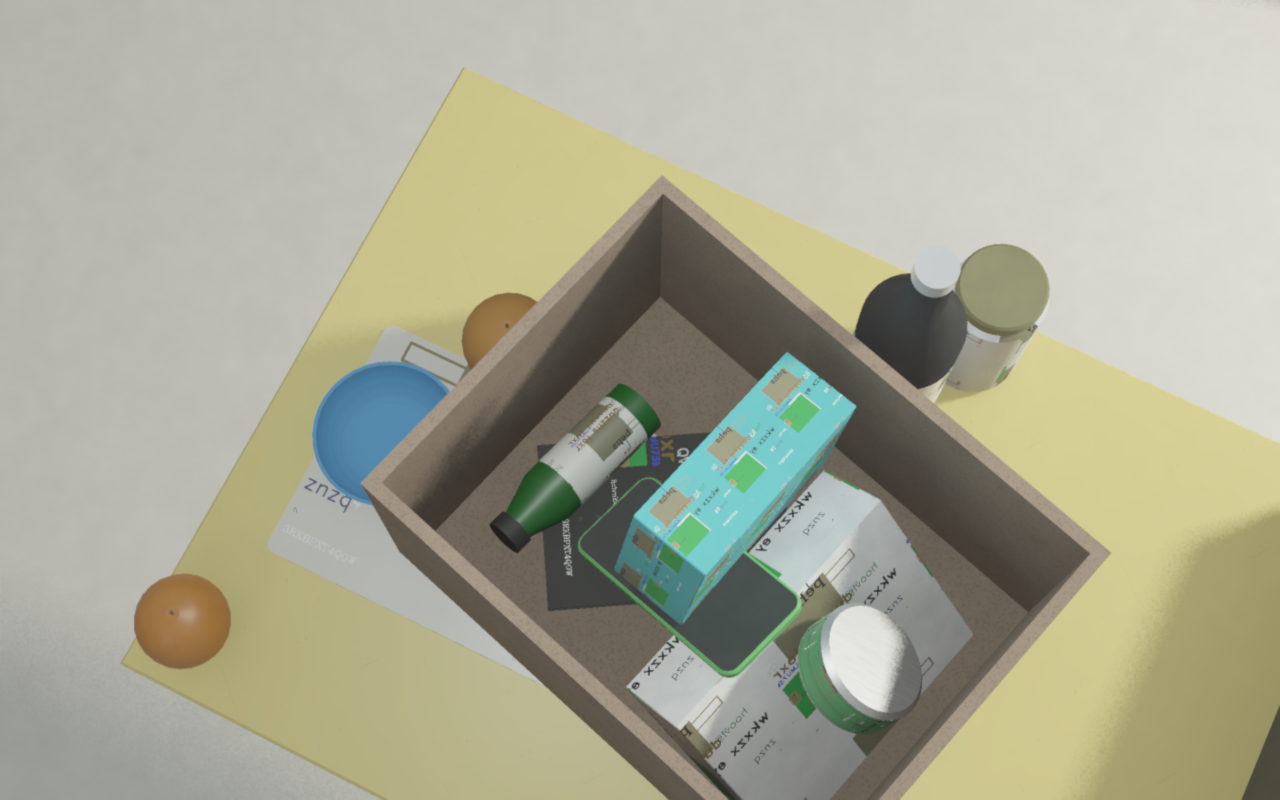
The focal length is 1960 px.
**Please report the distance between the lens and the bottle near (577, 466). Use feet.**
It's 4.7 ft away.

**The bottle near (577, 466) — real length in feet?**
That's around 0.5 ft.

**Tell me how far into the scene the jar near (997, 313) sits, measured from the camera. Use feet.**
It's about 4.6 ft away.

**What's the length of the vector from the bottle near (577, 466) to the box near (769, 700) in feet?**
It's about 0.7 ft.

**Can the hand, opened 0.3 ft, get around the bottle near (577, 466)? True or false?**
true

